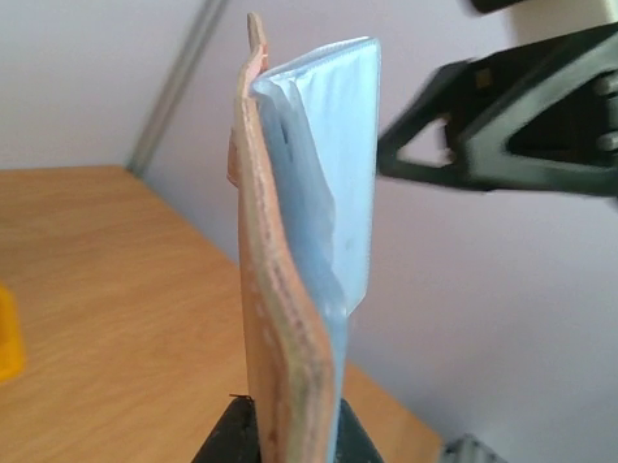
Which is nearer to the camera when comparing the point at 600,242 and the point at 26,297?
the point at 26,297

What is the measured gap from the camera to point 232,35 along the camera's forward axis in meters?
0.822

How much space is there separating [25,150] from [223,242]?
338 mm

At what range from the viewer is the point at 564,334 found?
0.713m

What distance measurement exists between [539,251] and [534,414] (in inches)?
9.56

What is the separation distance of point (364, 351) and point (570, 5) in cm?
66.1

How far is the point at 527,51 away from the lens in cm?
23.0

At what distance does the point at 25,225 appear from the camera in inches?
24.36

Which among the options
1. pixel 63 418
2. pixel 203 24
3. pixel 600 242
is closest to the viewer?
pixel 63 418

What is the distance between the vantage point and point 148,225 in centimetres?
78.4

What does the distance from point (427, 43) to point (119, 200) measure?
0.516 m

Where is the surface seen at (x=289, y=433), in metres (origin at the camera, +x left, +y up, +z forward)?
(0.003, -0.026, 0.064)

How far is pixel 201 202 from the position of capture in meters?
0.889

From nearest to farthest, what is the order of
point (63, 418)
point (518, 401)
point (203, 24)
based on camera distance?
point (63, 418) → point (518, 401) → point (203, 24)

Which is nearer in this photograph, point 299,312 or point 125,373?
point 299,312

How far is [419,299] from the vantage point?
77.7 cm

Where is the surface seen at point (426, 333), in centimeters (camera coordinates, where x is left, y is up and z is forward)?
(-17.8, -15.6, 78.1)

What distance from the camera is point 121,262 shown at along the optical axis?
669 mm

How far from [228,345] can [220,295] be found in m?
0.104

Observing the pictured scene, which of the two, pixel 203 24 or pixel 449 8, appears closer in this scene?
pixel 449 8

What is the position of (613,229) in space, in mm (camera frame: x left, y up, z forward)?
(-389, 2, 667)

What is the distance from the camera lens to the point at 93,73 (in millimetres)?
715
